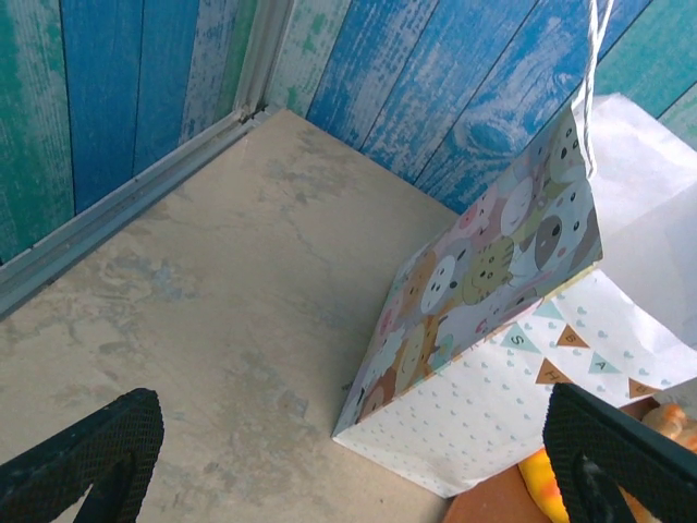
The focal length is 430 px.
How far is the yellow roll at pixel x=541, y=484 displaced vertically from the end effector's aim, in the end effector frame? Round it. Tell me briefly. Moving 0.27 m down aligns it.
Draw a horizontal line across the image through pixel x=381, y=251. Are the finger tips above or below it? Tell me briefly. The finger tips appear below pixel x=381, y=251 in the image.
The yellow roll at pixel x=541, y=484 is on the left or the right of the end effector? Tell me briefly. Looks like right.
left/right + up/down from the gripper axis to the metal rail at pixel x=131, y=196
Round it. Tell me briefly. It's 0.23 m to the left and 0.07 m down.
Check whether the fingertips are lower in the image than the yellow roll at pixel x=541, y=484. No.
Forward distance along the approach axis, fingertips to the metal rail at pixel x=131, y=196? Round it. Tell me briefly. Looks like 0.35 m.
